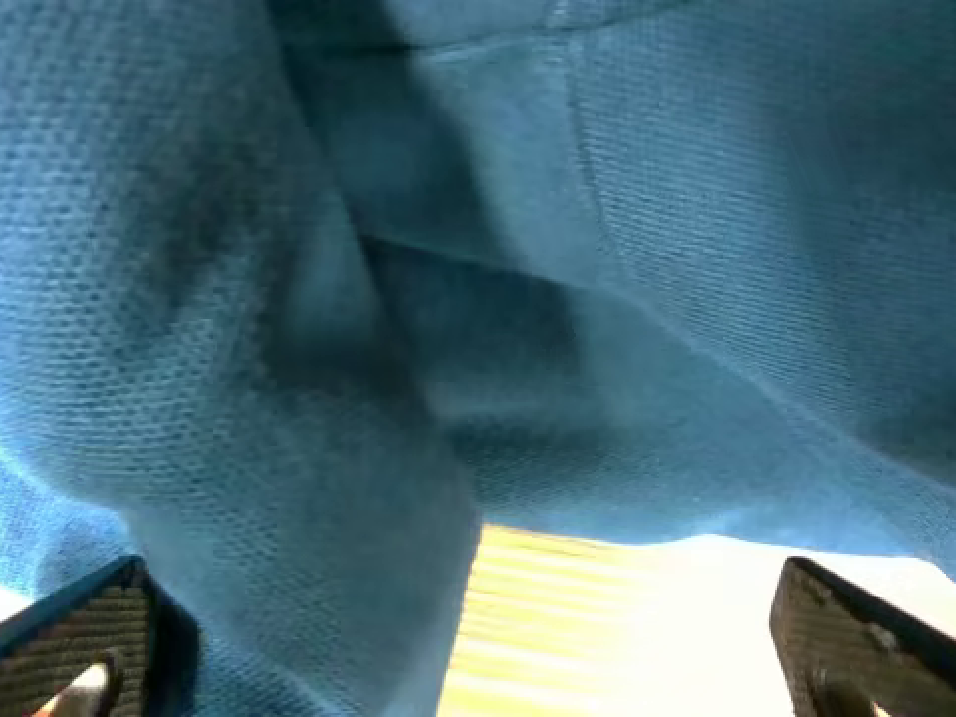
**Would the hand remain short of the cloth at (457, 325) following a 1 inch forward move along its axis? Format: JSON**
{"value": true}

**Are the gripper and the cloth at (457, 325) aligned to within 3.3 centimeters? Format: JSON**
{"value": true}

